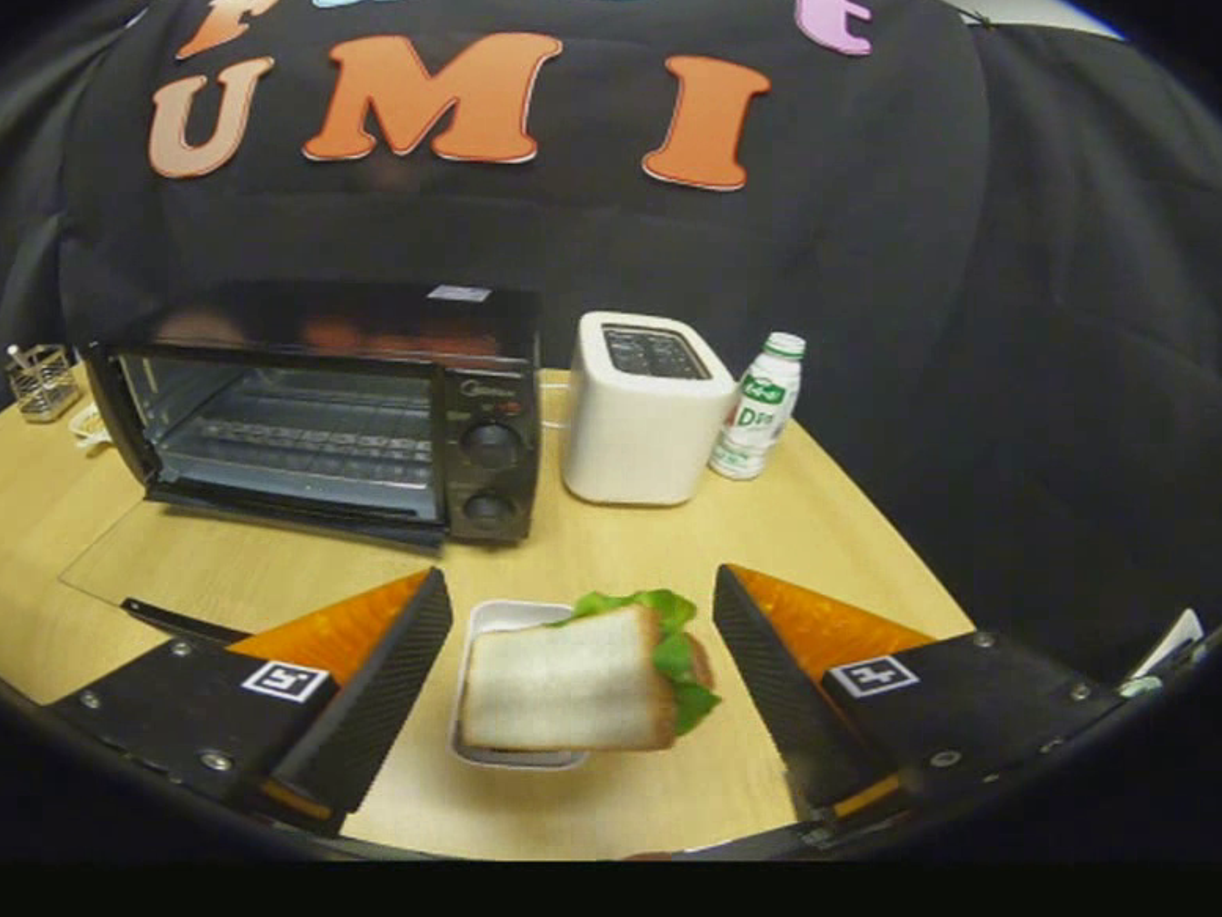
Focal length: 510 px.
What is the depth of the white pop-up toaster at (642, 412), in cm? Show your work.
True size: about 12.9 cm
Edge pixels: (572, 404), (725, 422)
Size in the image = sqrt((725 - 572)^2 + (422 - 404)^2) = 154 px
Distance = focal length * true size / size in the image = 510 * 12.9 / 154 = 42.7 cm
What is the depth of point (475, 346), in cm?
33.1
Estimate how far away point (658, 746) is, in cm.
16.3
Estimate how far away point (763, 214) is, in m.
0.76
